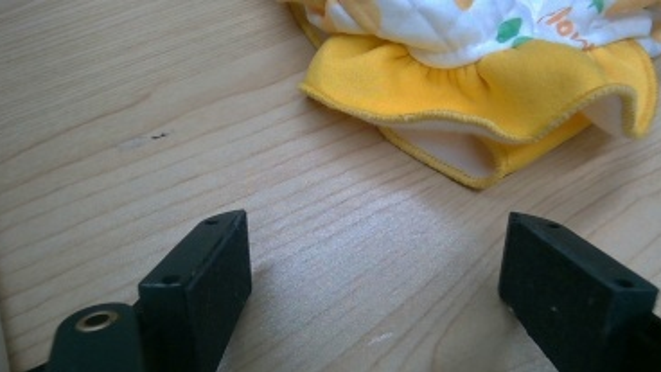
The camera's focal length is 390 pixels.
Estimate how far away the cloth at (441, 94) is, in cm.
12.9
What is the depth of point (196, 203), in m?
0.12
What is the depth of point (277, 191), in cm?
12.0
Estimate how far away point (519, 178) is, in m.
0.12
